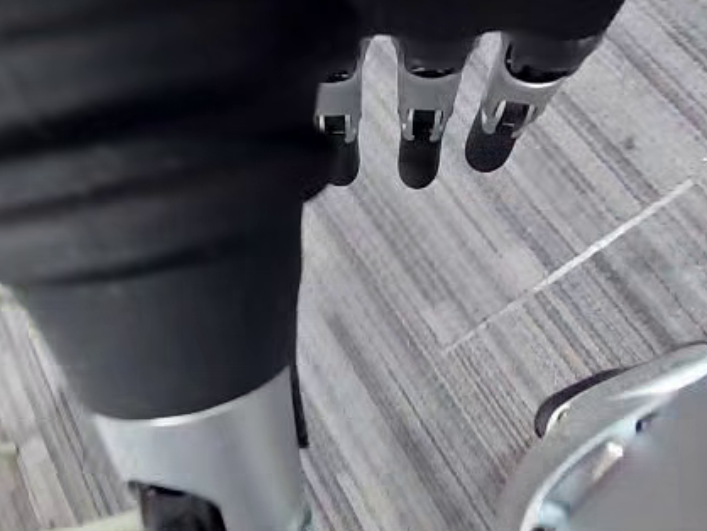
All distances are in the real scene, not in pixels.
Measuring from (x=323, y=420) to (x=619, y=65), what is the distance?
0.534 metres

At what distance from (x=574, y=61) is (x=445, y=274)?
50.3 cm

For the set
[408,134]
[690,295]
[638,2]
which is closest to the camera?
[408,134]

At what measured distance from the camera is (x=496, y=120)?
0.532 ft

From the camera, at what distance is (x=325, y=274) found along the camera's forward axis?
682 mm

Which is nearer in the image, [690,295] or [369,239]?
[690,295]

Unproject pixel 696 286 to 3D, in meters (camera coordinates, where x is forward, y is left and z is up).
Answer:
(0.518, -0.339, -0.022)

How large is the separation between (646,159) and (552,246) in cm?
12.7

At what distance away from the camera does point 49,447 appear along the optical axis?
32.96 inches

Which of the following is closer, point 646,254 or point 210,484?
point 210,484

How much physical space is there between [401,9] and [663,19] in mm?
632

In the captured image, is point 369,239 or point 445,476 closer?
point 445,476

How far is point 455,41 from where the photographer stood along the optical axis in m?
0.100

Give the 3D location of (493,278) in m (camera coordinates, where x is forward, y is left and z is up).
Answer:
(0.596, -0.160, -0.016)

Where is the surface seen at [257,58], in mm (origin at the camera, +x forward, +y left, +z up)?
(49, 9, 19)

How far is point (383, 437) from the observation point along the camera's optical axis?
615 millimetres

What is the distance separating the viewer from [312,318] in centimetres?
68.0

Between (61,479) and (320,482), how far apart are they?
48.5 centimetres

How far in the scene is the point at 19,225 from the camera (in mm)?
47

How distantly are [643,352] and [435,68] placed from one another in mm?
496

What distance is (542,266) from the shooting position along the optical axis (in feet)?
1.896

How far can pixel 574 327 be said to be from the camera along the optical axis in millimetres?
554

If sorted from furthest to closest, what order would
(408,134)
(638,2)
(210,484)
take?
(638,2) → (408,134) → (210,484)
